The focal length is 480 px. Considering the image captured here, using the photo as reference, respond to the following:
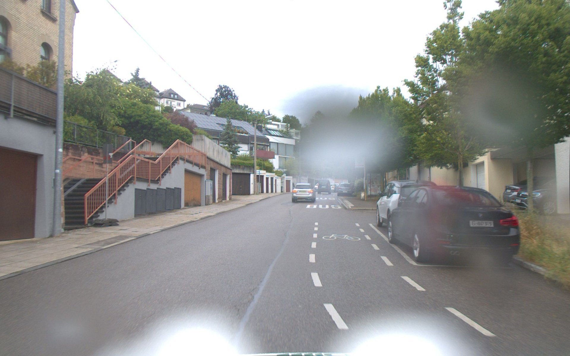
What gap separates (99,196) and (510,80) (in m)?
13.1

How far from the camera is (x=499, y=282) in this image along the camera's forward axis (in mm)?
7488

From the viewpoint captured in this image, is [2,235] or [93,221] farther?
[93,221]

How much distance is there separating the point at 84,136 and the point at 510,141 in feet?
58.3

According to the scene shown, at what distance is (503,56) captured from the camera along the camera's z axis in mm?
10207

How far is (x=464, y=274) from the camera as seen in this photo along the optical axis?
8.07 meters

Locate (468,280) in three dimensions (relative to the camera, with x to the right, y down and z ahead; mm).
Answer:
(2815, 1580, 7531)

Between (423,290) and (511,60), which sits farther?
(511,60)

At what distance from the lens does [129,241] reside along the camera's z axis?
1282cm

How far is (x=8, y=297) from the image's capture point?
659 cm

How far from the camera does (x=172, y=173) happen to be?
2415 cm

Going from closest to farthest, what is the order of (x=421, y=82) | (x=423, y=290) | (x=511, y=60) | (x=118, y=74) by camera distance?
(x=423, y=290) < (x=511, y=60) < (x=421, y=82) < (x=118, y=74)

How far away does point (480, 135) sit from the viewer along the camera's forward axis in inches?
437

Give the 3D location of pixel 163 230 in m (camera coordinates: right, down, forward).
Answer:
(-4.04, 1.70, 15.37)

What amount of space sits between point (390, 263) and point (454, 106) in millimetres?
4427

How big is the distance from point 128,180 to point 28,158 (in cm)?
594

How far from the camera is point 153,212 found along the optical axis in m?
21.5

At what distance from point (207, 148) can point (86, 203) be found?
1678 centimetres

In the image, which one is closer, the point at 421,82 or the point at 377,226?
the point at 377,226

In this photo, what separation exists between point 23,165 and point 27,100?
1.68 m

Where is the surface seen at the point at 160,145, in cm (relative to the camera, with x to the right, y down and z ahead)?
(-861, -186, 3200)

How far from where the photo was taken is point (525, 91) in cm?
1046

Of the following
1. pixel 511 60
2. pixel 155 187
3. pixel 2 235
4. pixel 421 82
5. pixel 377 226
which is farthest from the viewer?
pixel 155 187
